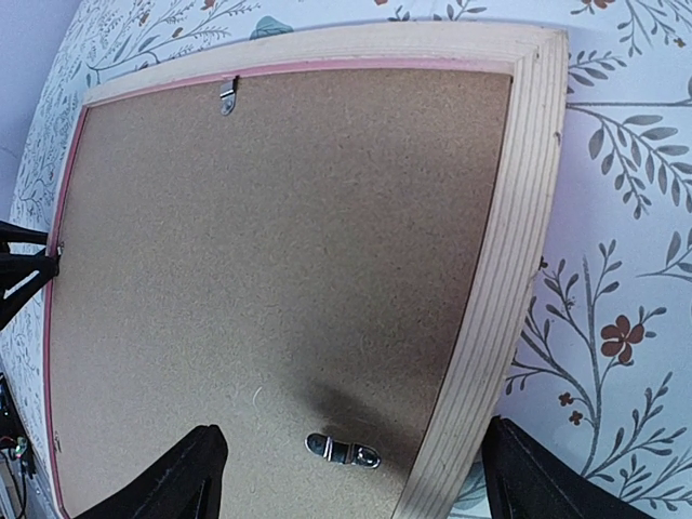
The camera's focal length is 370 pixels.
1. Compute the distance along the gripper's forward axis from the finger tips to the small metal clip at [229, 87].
That'd be 10.4 centimetres.
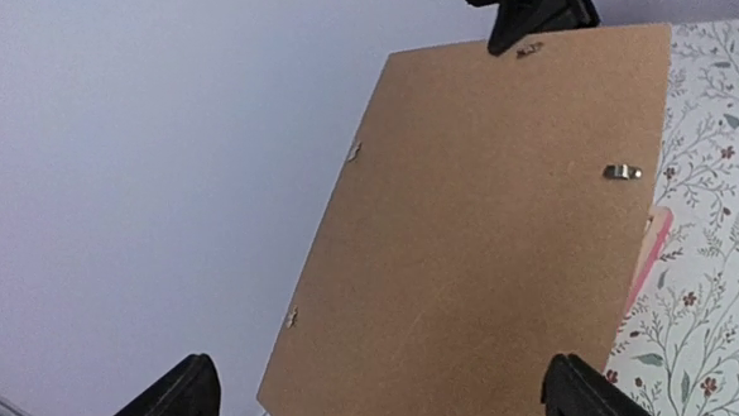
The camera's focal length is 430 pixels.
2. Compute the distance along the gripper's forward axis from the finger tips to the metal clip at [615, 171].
That'd be 15.3 centimetres.
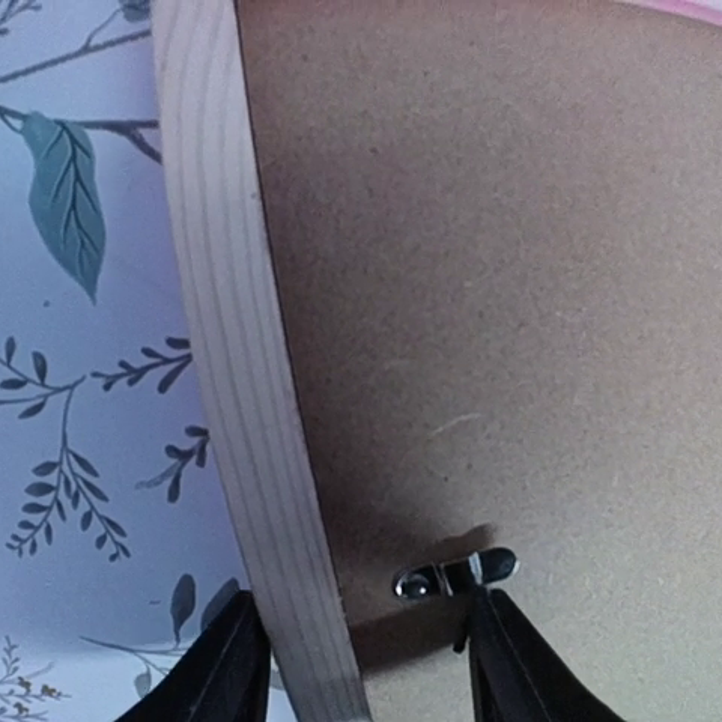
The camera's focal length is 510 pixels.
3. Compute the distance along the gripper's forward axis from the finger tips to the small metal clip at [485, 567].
That'd be 0.7 centimetres.
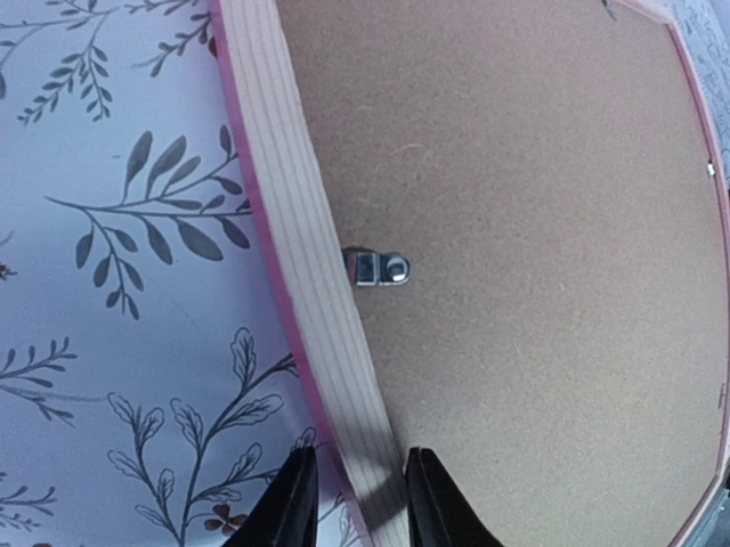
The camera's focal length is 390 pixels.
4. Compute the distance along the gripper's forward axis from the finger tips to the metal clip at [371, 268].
That'd be 2.6 centimetres.
